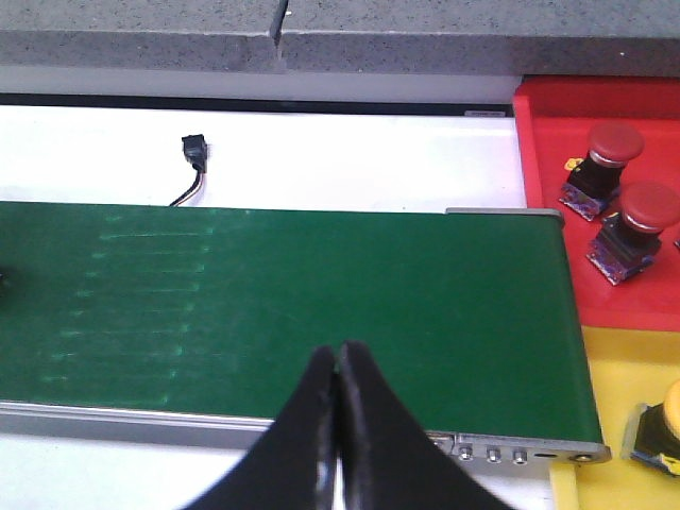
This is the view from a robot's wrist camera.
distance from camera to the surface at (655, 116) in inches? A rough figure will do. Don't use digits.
nineteen inches
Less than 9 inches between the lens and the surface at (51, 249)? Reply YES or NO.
NO
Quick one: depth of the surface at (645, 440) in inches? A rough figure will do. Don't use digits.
twelve inches
